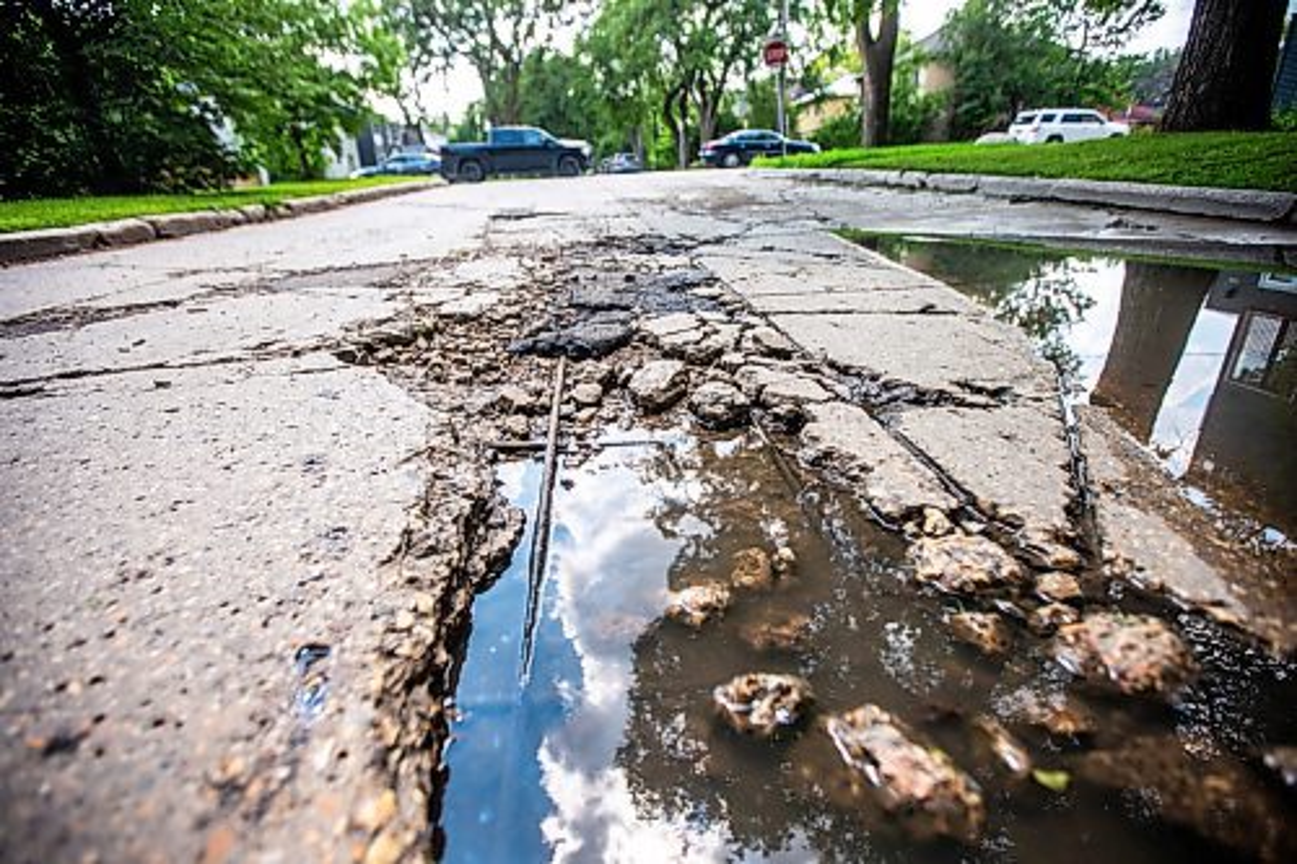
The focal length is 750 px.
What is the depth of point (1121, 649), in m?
0.63
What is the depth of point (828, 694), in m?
0.62
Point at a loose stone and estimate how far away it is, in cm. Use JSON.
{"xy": [909, 774], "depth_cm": 55.8}
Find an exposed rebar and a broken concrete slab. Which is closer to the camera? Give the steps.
Exposed rebar: at (543, 528), depth ≈ 81.8 cm
Broken concrete slab: at (927, 351), depth ≈ 117.1 cm
Comparison: 81.8 < 117.1
Closer to the camera: exposed rebar
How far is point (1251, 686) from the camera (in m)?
0.60
